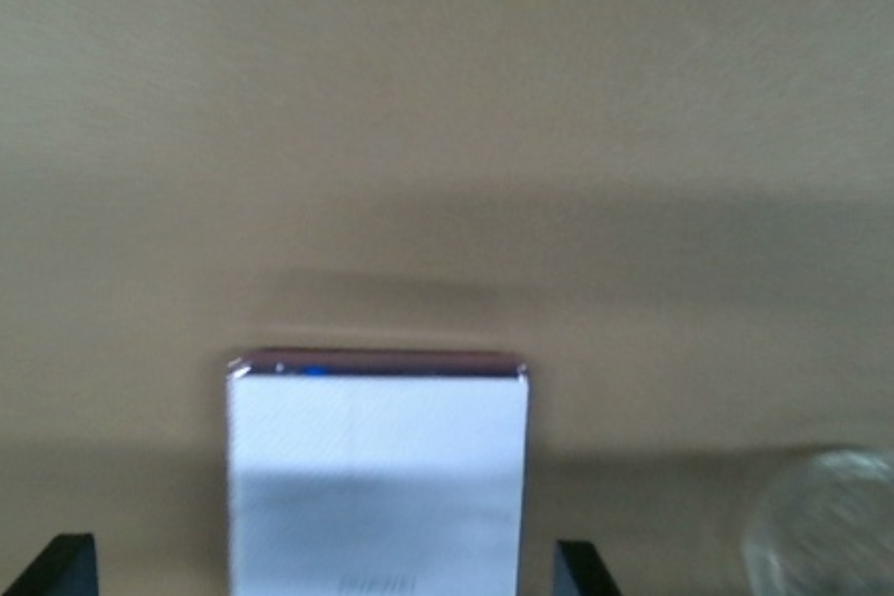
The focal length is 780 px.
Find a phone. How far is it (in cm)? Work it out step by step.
Location: (375, 462)
Edge pixels: (229, 516), (520, 516)
Size in the image = 520 - 229 = 291 px
Physical size ≈ 7.5 cm
Distance from the camera = focal length · physical size / size in the image = 780 · 7.5 / 291 = 20.1 cm
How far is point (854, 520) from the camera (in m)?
0.214
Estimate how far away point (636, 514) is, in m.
0.215
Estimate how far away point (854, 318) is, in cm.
20.5
